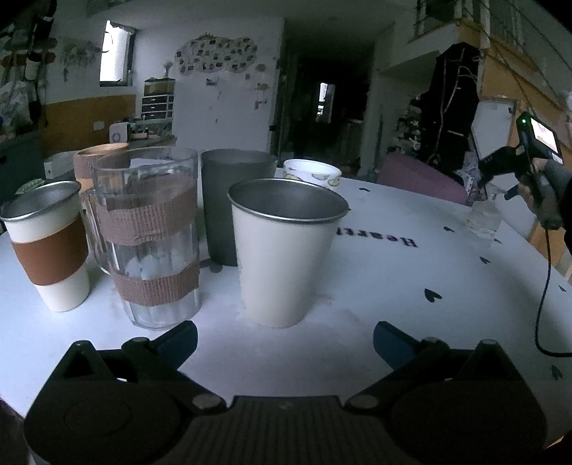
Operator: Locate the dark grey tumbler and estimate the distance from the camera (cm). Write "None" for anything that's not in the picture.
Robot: 218,205, 23.0 cm
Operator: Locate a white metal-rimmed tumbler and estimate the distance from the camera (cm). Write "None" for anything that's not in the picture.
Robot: 286,258, 16.1 cm
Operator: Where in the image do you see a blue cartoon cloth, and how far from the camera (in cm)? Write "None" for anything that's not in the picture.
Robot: None
